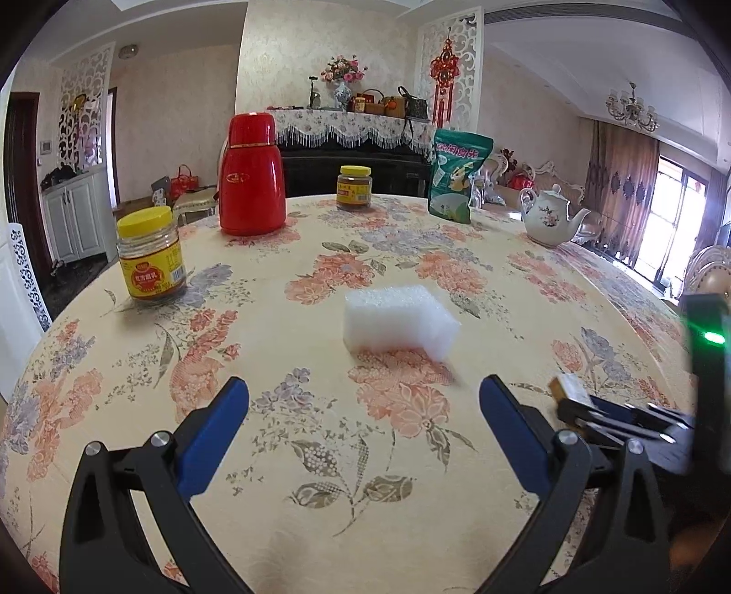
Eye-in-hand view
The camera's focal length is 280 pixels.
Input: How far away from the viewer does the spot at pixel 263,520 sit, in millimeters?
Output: 119 mm or so.
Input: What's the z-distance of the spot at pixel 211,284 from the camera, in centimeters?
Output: Depth: 33.2 cm.
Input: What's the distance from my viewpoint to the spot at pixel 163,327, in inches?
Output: 9.9 in or so.
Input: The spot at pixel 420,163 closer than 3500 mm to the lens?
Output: yes
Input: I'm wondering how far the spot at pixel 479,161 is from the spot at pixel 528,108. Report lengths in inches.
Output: About 158.0 in, straight-line.
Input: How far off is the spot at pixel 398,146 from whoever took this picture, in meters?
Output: Roughly 2.330 m.
